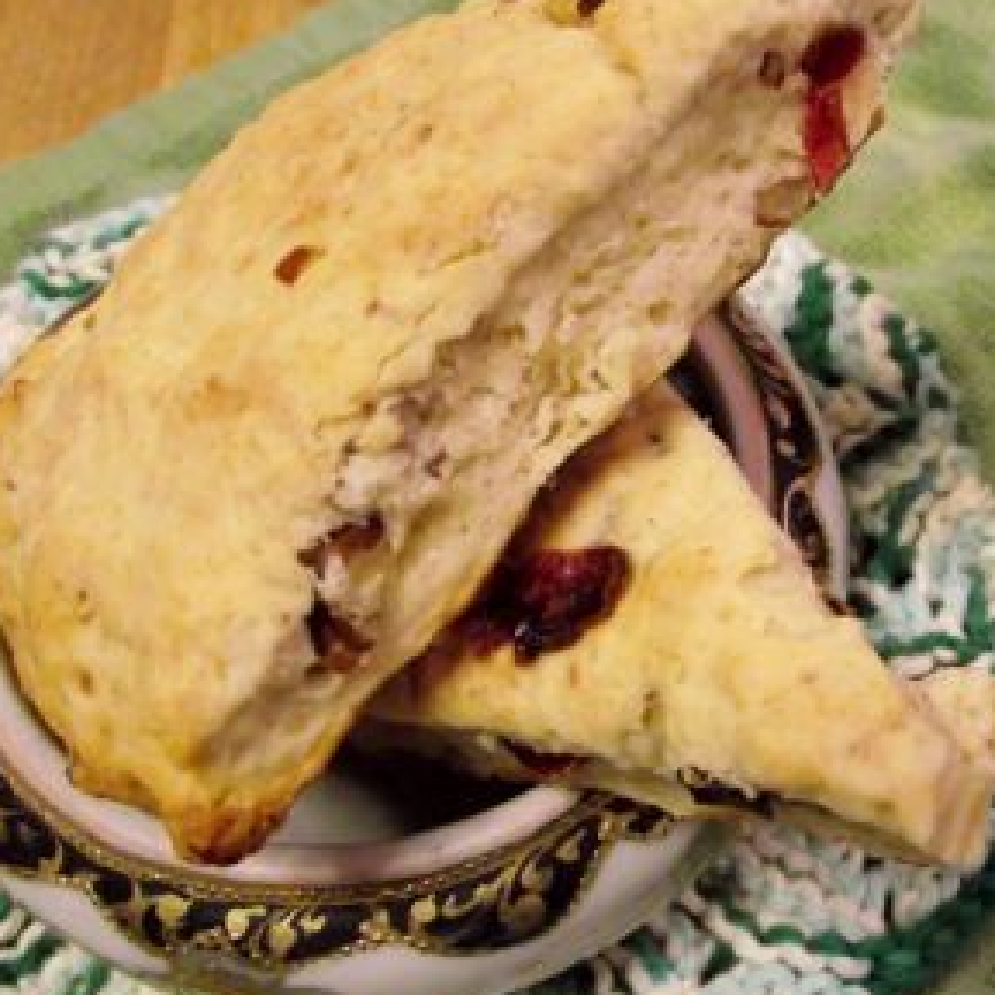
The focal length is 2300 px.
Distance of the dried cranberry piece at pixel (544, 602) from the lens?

24.0 centimetres

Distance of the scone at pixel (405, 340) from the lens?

22.6 centimetres

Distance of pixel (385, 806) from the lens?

26.5 centimetres

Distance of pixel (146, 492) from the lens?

23.4 centimetres

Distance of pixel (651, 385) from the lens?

24.9 centimetres

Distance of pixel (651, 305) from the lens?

24.8 centimetres

